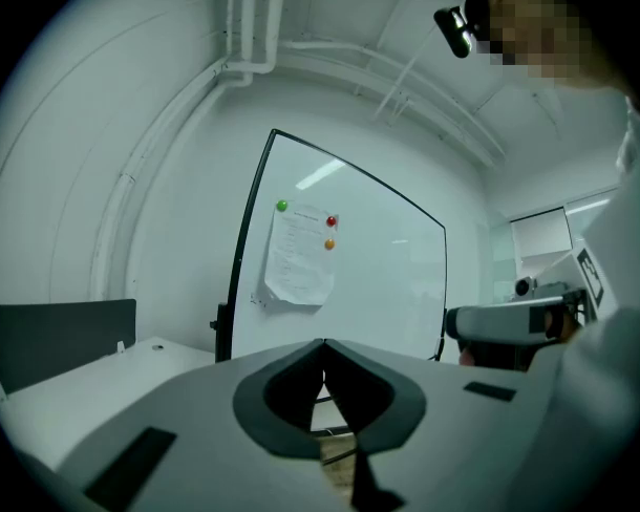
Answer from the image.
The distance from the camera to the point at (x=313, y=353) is 9.3 centimeters.
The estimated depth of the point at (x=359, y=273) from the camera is 54.3 centimeters.
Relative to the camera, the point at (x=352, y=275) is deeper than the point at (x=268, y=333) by 14.5 centimeters.
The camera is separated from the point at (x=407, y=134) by 153.6 centimeters.
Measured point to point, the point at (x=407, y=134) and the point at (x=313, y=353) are 238.8 centimeters apart.
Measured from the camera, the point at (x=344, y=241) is 52.7 centimeters away.
